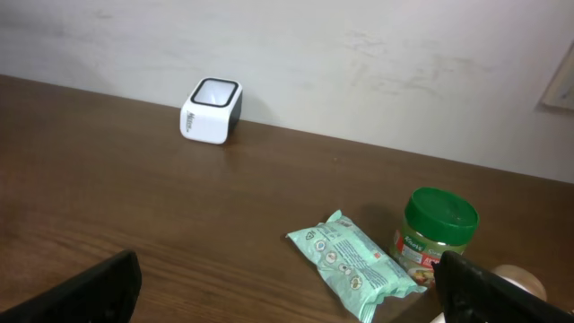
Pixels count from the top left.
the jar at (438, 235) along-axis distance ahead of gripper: 149 millimeters.
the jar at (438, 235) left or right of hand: Right.
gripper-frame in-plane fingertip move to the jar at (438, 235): Right: 144 millimeters and down: 107 millimeters.
